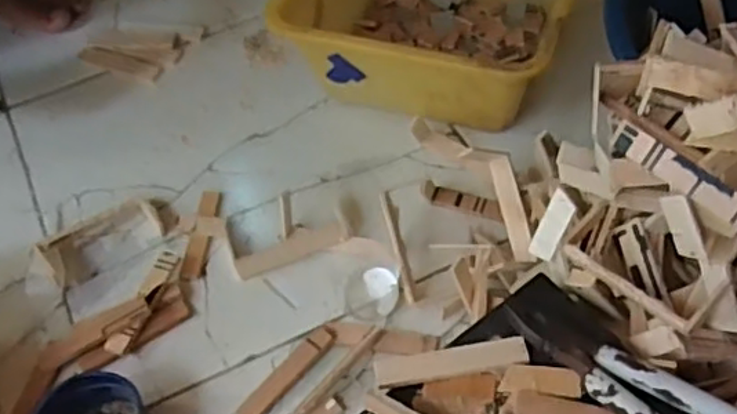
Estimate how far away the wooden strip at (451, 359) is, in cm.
51.5
